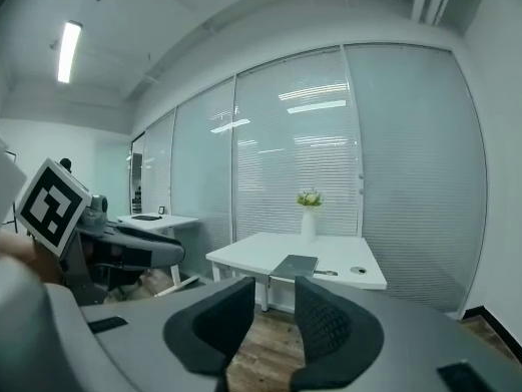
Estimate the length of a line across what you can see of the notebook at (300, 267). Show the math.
Physical span ≈ 15.0 cm
Opposite edges: (277, 267), (316, 267)
Span in the image = 316 − 277 = 39 px
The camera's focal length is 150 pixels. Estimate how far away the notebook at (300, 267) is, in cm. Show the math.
Distance from the camera = focal length × physical span / span in the image = 150 × 15.0 / 39 = 57.7 cm
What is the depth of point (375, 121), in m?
0.896
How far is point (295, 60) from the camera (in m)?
1.093
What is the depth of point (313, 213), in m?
0.921
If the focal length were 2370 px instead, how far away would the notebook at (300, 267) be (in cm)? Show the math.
Distance from the camera = focal length × physical span / span in the image = 2370 × 15.0 / 39 = 911.5 cm
